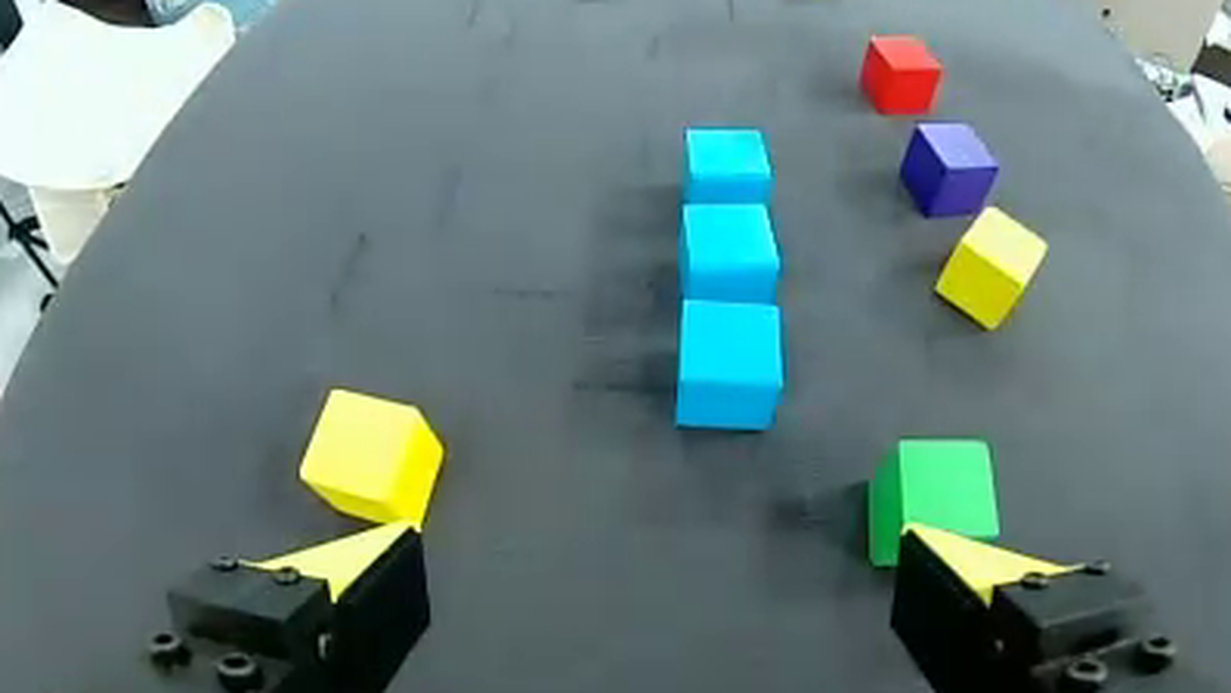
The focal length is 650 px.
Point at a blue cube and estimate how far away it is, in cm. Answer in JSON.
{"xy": [734, 372], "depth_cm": 19.2}
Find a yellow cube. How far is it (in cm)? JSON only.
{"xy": [988, 273], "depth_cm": 22.4}
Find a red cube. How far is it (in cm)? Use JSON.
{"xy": [898, 72], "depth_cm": 30.4}
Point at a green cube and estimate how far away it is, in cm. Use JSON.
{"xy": [932, 484], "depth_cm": 16.9}
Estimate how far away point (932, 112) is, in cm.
32.7
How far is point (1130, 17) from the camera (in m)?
1.45
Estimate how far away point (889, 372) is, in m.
0.23
